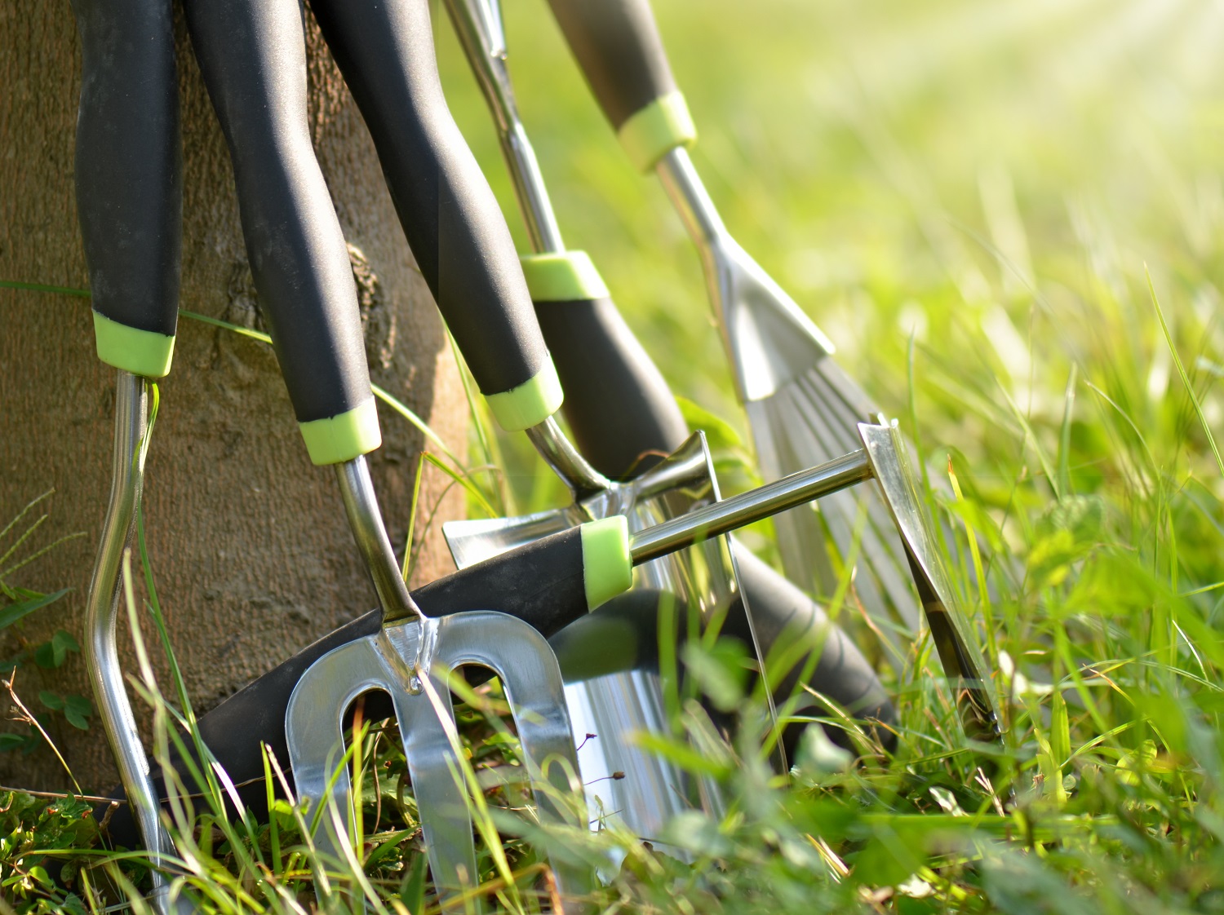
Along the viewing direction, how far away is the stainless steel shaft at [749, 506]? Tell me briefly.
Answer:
I'd estimate 430 mm.
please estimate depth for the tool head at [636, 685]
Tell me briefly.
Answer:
464 mm.
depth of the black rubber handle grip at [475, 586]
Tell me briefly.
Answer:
Close to 436 mm.
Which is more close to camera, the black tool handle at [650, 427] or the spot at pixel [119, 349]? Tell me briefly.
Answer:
The spot at pixel [119, 349], by the look of it.
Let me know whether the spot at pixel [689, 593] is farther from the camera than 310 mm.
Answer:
Yes.
